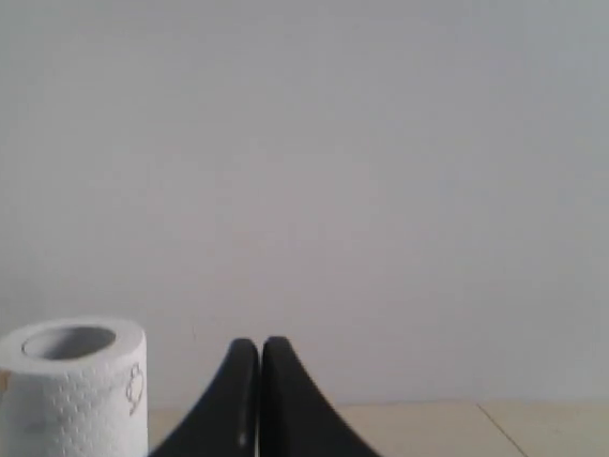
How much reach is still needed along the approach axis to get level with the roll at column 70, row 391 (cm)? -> 12 cm
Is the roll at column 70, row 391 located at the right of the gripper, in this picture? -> no
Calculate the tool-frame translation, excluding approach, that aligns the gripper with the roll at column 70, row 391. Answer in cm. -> left: 10 cm and down: 9 cm
